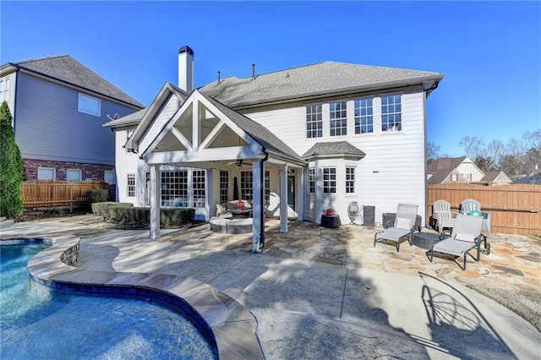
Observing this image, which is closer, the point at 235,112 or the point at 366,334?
the point at 366,334

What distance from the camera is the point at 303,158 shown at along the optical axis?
1160cm

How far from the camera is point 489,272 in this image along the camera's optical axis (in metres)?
5.14

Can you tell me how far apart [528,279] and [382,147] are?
6896 millimetres

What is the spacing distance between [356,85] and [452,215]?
23.6 feet

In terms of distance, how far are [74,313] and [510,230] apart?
46.2 feet

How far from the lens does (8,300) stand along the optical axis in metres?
4.42

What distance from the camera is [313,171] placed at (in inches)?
444

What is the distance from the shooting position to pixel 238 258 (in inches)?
243

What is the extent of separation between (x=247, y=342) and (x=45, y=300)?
14.6ft

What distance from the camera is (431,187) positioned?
1055cm

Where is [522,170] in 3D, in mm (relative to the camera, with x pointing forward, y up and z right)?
(40125, 1732, 44965)

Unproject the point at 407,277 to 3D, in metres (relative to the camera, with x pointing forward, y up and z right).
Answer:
(4.86, -2.11, 2.96)

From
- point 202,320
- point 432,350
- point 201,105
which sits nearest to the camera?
point 432,350

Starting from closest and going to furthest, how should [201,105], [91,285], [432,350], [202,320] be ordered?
1. [432,350]
2. [202,320]
3. [91,285]
4. [201,105]

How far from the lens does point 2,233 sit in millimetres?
8922

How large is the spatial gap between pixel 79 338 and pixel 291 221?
30.0ft

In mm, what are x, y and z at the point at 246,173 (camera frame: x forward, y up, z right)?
(13875, 391, -1485)

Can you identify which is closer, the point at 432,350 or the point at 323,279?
the point at 432,350

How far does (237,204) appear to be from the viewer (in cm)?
1078

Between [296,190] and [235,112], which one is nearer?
[235,112]

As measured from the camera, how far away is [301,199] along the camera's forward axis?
39.0ft

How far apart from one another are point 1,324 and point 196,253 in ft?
12.2
